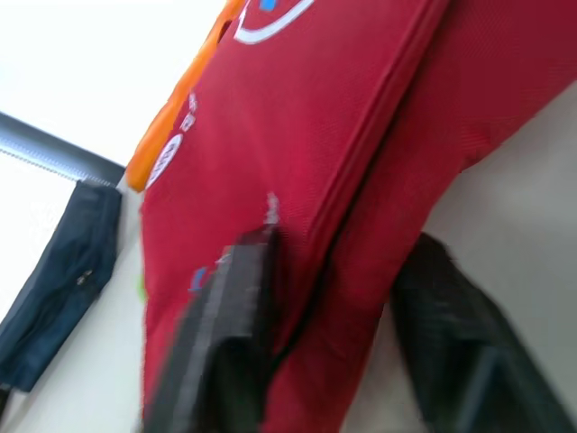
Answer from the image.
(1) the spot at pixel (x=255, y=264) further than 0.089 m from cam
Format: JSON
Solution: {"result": false}
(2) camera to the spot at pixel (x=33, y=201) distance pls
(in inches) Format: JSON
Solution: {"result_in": 26}
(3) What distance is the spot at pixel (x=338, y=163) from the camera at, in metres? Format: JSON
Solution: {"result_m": 0.07}
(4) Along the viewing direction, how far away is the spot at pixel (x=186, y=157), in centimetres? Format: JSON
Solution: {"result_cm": 16}
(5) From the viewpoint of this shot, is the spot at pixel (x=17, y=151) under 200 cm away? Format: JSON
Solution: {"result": true}
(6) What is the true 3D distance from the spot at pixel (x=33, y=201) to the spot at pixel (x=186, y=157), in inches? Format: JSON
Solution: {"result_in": 26}
